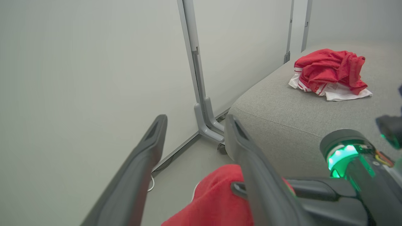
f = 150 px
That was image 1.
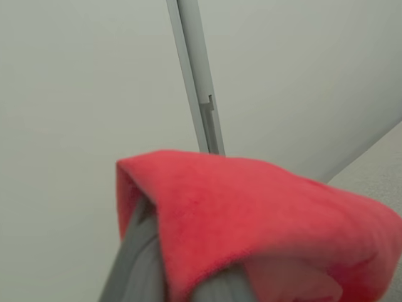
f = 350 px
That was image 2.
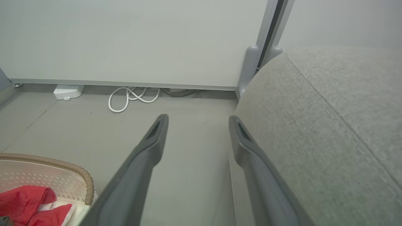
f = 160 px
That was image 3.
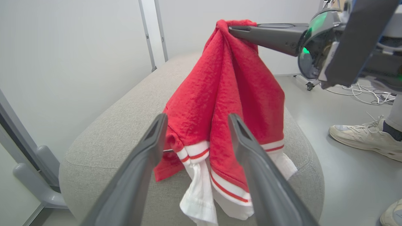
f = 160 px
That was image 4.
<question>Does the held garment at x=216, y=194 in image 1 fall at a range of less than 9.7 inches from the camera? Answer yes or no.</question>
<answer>yes</answer>
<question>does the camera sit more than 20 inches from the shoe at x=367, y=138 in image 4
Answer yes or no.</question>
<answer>yes</answer>
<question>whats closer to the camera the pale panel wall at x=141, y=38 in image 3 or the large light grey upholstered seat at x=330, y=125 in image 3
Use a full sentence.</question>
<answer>The closer one is the large light grey upholstered seat.</answer>
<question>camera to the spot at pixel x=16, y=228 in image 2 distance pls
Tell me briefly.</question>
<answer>20.4 inches.</answer>
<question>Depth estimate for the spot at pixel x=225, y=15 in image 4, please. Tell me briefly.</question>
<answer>Approximately 45.7 inches.</answer>
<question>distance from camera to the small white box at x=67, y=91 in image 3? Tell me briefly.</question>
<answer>Around 24.0 inches.</answer>
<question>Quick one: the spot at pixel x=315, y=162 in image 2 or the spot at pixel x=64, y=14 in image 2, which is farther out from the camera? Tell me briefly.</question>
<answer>I'd go with the spot at pixel x=315, y=162 in image 2.</answer>
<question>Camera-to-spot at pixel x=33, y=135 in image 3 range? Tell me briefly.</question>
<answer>Depth: 18.8 inches.</answer>
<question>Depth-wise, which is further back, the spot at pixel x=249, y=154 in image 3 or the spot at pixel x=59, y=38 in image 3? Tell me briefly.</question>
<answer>It's the spot at pixel x=59, y=38 in image 3.</answer>
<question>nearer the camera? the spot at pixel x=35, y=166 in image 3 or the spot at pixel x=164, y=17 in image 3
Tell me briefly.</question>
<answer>Closer: the spot at pixel x=35, y=166 in image 3</answer>
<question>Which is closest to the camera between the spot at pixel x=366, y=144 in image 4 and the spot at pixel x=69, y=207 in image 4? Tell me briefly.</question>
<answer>The spot at pixel x=69, y=207 in image 4, it seems.</answer>
